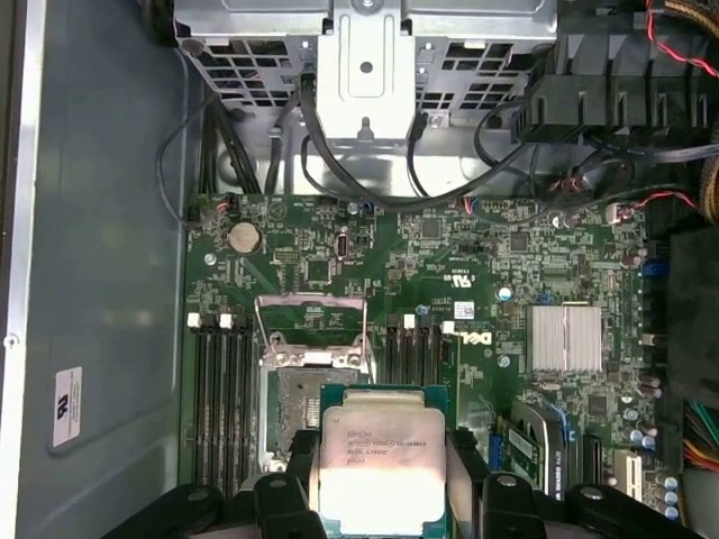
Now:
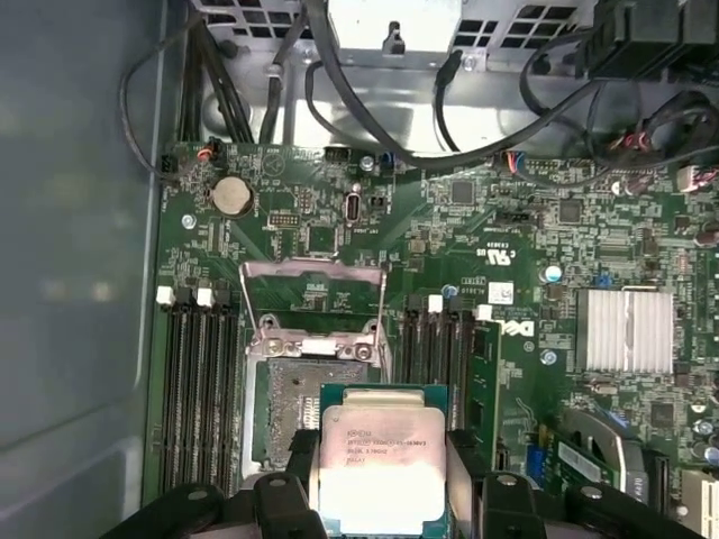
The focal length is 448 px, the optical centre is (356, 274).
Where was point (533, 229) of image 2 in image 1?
[489, 257]
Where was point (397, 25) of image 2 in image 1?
[367, 120]
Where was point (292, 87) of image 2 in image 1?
[290, 144]
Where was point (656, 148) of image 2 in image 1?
[588, 188]
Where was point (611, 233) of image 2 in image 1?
[553, 258]
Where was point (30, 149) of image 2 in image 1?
[104, 223]
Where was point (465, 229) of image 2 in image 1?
[434, 259]
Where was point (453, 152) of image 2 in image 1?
[423, 196]
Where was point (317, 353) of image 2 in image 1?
[316, 363]
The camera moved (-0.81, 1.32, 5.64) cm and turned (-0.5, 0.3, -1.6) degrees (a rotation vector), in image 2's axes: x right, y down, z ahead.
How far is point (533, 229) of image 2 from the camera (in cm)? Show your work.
In image 1: (489, 257)
Lens distortion: small
With the camera's turn undone = (489, 257) rotated by (0.5, -0.3, 1.6) degrees = (487, 257)
Shift in x = 487 - 533 = -46 px
Pixels from centre = 487 - 356 = 131 px
Depth = (focal length * move right - pixels from centre * move ahead) / shift = (448 * (-0.81) - 131 * 5.64) / (-46) = (-362.88 - 738.84) / (-46) = -1101.72 / (-46) = 24.0 cm
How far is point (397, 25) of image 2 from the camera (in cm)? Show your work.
In image 1: (367, 120)
Lens distortion: small
With the camera's turn undone = (367, 120) rotated by (0.5, -0.3, 1.6) degrees = (369, 116)
Shift in y = 116 - 25 = 91 px
Pixels from centre = 116 - 274 = -158 px
Depth = (focal length * move down - pixels from centre * move ahead) / shift = (448 * 1.32 - (-158) * 5.64) / 91 = (591.36 - (-891.12)) / 91 = 1482.48 / 91 = 16.3 cm
